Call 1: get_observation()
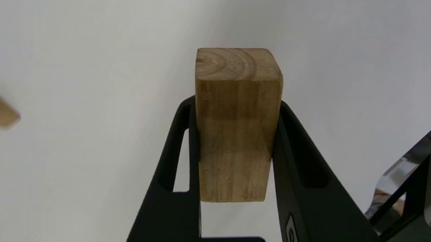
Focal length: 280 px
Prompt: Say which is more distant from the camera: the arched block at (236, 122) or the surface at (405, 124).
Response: the surface at (405, 124)

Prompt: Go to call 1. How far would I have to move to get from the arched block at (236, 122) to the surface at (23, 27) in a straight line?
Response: 216 mm

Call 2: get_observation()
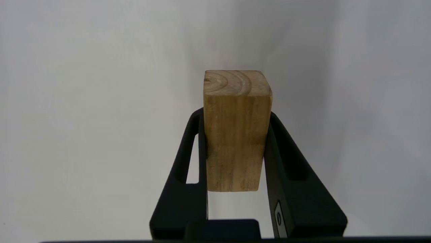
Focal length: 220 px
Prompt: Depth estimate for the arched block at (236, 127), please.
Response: 105 mm

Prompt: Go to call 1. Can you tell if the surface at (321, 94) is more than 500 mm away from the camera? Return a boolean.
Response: false

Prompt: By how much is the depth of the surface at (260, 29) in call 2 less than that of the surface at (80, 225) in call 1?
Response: 212 mm

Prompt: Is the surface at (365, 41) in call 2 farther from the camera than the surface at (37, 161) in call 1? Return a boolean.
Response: false

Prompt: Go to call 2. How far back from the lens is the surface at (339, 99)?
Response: 150 mm

